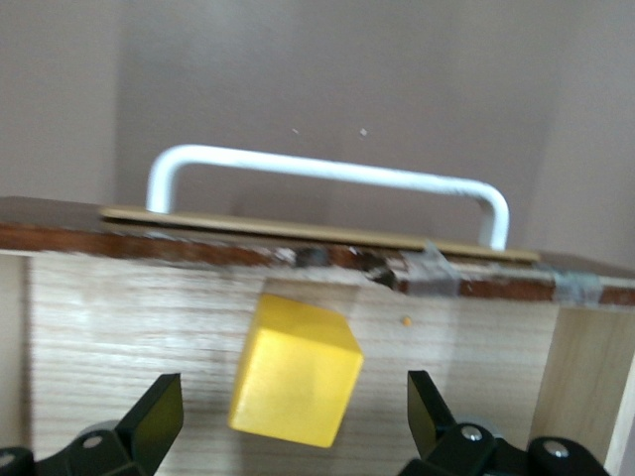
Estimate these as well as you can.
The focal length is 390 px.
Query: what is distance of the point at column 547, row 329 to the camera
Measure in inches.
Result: 9.3in
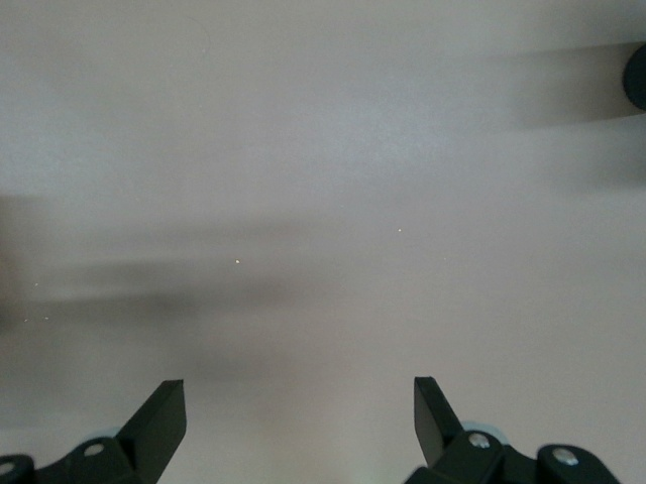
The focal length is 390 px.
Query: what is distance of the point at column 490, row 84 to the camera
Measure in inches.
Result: 21.2in
